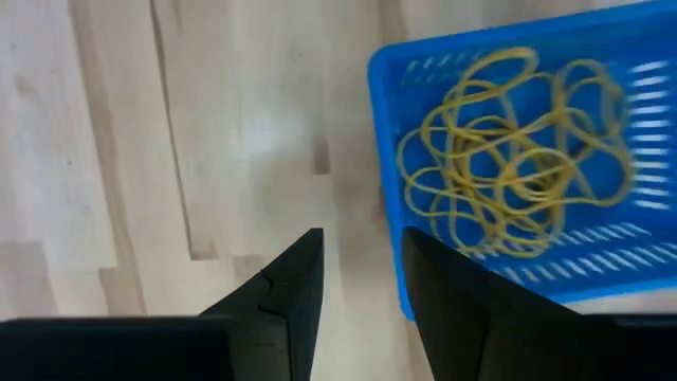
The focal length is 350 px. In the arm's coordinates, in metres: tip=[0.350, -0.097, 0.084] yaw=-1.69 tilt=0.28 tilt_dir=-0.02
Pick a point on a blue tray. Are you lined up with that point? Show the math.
Blue tray: pixel (611, 255)
Going straight down, the gripper lands at: (359, 209)
Offset right in the image ~ 0.123 m
Offset up in the image ~ -0.018 m
Image right, in the arm's axes = (cos(yaw), sin(yaw)) = (cos(-1.69), sin(-1.69)) = (-0.119, -0.993)
Image up, in the arm's axes = (-sin(yaw), cos(yaw)) = (0.993, -0.119)
Move = offset right * image right + offset up * image up = 0.123 * (-0.119, -0.993) + (-0.018) * (0.993, -0.119) = (-0.033, -0.120) m
Target = tip + move = (0.350, -0.097) + (-0.033, -0.120) = (0.317, -0.217) m
Distance to move = sqrt((-0.033)**2 + (-0.120)**2) = 0.124 m
Lined up (within 0.02 m)? 0.124 >= 0.02, so no
